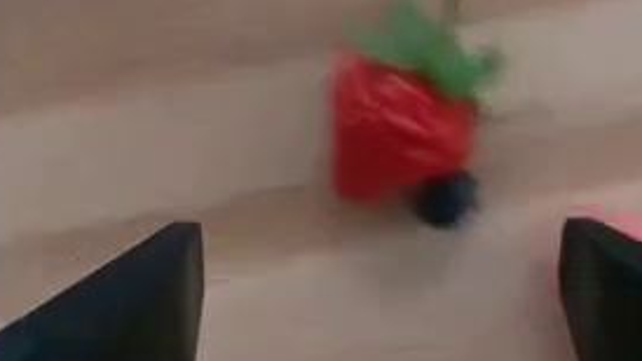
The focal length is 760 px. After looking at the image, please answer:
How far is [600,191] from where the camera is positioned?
0.184m

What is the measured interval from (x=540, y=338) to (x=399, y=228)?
1.77 inches

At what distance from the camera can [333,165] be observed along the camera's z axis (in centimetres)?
17.5

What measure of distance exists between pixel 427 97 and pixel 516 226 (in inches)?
2.05

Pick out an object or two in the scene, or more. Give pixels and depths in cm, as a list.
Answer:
- strawberry (399, 120): 14.6 cm

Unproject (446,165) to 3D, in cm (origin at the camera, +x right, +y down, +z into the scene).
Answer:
(2.5, -0.3, 15.4)

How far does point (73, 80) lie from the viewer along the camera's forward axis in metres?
0.167

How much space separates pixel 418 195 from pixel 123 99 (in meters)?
0.070

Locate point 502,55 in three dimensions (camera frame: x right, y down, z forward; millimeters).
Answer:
(42, -29, 176)

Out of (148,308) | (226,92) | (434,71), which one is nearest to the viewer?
(148,308)

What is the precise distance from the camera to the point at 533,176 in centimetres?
18.2

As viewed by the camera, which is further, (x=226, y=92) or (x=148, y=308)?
(x=226, y=92)

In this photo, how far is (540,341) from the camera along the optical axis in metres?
0.189

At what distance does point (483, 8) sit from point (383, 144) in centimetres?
4.8

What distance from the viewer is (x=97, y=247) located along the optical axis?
0.174m

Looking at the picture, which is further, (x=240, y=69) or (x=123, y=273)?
(x=240, y=69)

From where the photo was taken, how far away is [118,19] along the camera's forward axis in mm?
166

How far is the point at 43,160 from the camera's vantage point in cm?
16.9
